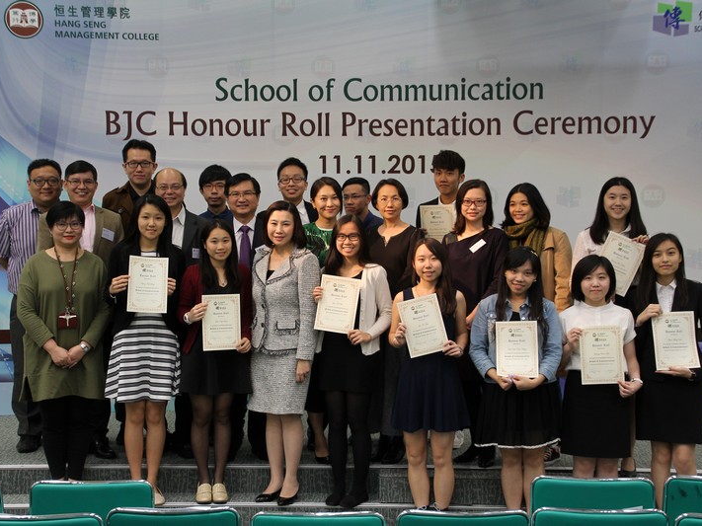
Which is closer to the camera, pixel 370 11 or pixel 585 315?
pixel 585 315

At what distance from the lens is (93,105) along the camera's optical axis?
6.28m

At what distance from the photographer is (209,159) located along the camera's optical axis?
6.34m

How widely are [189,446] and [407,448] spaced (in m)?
1.49

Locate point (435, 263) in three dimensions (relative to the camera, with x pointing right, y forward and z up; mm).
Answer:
(436, 4138, 0)

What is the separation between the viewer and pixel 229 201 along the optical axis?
500cm

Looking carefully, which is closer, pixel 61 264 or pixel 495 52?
pixel 61 264

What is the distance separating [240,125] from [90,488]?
372 centimetres

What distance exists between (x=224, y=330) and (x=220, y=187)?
4.22 feet

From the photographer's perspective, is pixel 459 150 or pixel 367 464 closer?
pixel 367 464

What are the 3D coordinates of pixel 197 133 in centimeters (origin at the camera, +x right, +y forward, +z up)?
(-120, 630, 101)

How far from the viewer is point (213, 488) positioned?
458 centimetres

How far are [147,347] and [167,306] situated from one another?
0.25 m

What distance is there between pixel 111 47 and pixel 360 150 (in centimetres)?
209

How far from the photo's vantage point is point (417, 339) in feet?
13.5

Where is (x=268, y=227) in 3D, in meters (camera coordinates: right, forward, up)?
(-0.46, 4.42, 0.20)

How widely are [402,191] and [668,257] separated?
4.84 ft

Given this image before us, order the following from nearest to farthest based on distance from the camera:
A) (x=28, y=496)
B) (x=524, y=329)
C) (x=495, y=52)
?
1. (x=524, y=329)
2. (x=28, y=496)
3. (x=495, y=52)

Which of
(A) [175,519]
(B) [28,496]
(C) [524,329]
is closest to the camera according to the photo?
(A) [175,519]

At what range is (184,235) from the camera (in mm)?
4954

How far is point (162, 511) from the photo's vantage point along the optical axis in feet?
9.32

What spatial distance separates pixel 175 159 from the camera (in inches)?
249

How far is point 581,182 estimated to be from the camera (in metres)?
6.33
